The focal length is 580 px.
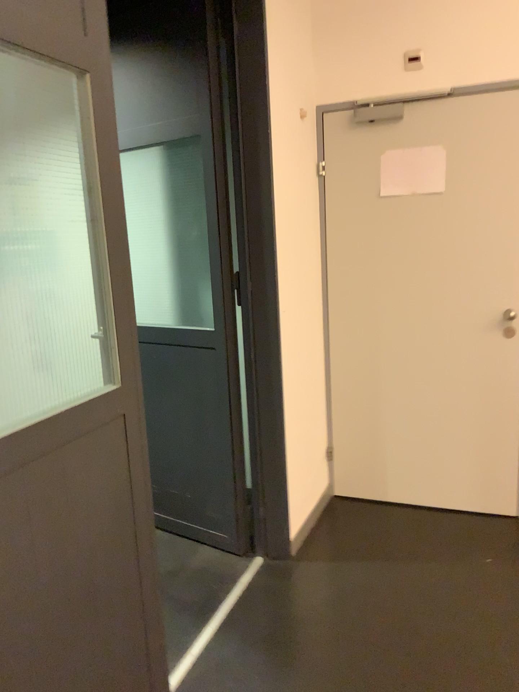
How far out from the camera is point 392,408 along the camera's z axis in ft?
9.81

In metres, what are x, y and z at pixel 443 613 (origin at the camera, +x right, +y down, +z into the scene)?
(0.68, 1.00, 2.15)

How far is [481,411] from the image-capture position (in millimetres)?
2824

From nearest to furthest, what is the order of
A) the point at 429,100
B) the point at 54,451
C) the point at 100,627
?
the point at 54,451, the point at 100,627, the point at 429,100

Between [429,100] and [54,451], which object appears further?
[429,100]

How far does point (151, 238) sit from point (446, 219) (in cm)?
138

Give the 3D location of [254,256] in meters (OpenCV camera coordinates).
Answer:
(-0.03, -0.36, 2.37)

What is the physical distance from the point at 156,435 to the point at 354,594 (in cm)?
115

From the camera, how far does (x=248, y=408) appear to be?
2498 millimetres

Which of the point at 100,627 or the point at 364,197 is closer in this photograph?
the point at 100,627

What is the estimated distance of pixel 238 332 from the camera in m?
2.47

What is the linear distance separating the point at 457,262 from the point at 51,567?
2.18 m

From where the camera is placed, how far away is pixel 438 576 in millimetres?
2391

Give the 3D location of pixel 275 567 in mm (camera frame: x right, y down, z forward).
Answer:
(66, 970, 2506)

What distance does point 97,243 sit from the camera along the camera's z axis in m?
1.51

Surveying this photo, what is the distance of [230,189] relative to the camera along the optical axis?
235cm

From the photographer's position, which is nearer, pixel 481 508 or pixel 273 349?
pixel 273 349

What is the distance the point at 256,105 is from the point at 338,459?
6.06 ft

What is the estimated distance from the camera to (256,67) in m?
2.26

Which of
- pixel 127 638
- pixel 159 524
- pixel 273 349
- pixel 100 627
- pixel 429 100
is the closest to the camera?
pixel 100 627

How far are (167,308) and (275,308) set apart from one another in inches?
21.2

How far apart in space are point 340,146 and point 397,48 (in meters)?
0.49

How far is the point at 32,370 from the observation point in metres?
1.30
